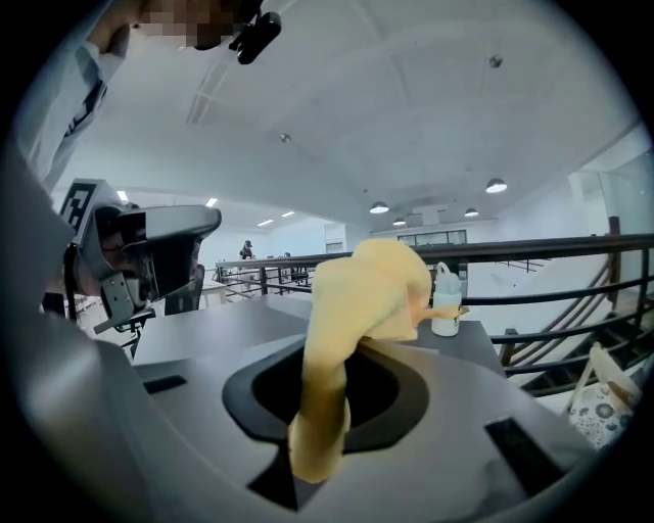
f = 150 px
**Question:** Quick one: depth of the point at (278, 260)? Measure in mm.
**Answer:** Approx. 1157 millimetres.

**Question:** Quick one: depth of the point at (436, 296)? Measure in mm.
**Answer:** Approx. 395 millimetres.

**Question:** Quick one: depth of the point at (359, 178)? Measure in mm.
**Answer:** Approx. 4495 millimetres.

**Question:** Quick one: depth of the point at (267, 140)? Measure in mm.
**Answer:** Approx. 2701 millimetres.

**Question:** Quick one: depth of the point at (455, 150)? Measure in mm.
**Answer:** Approx. 2730 millimetres.

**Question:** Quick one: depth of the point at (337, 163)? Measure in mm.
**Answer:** Approx. 3825 millimetres.

